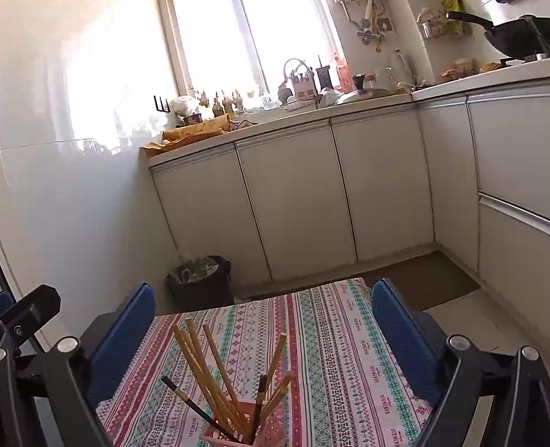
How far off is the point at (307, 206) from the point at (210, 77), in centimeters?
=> Approximately 113.7 cm
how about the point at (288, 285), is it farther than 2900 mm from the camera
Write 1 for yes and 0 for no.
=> 0
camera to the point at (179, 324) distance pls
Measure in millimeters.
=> Approximately 691 mm
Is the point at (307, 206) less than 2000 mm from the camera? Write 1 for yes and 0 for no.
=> 1
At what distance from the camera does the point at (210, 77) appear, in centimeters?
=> Approximately 166.0 cm
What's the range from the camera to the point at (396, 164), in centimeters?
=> Approximately 112.2 cm
